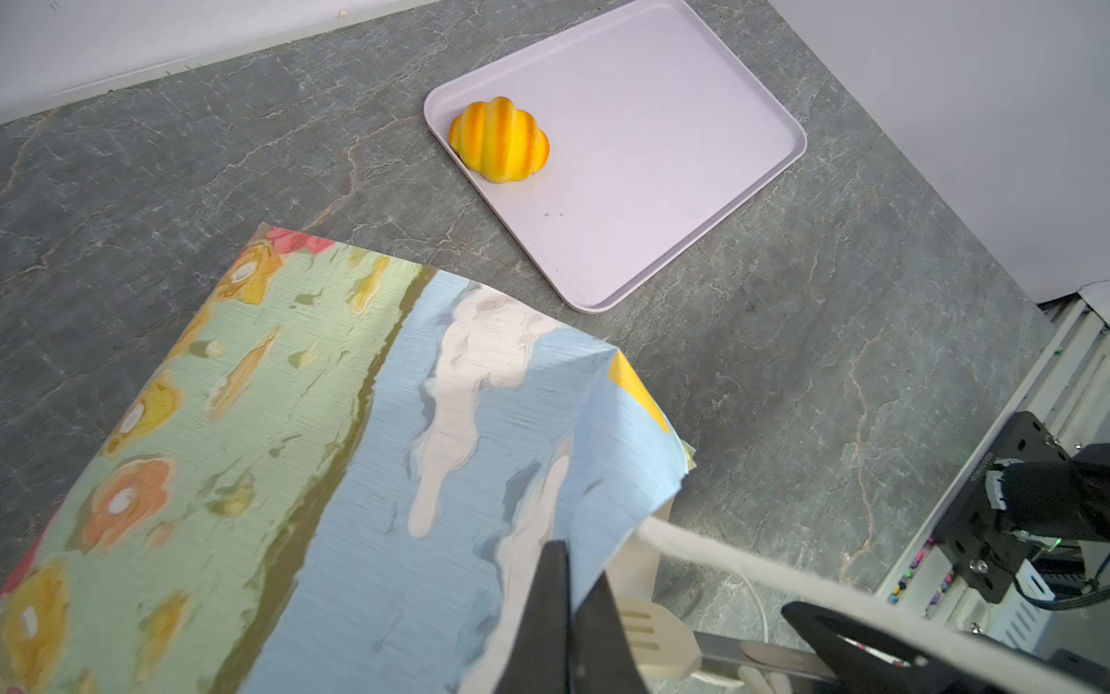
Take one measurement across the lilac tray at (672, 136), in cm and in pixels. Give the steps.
Actual span ≈ 27.2 cm
Edge pixels: (546, 39), (700, 236)
Apparent span = sqrt((700 - 546)^2 + (236 - 39)^2) = 250 px
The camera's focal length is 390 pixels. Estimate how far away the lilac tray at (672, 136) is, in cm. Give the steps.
Depth = focal length * actual span / apparent span = 390 * 27.2 / 250 = 42.4 cm
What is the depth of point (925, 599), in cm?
34.7
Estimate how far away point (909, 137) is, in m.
0.52
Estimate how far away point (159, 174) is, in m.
0.32
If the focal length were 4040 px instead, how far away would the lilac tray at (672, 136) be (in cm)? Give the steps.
Depth = focal length * actual span / apparent span = 4040 * 27.2 / 250 = 439.6 cm
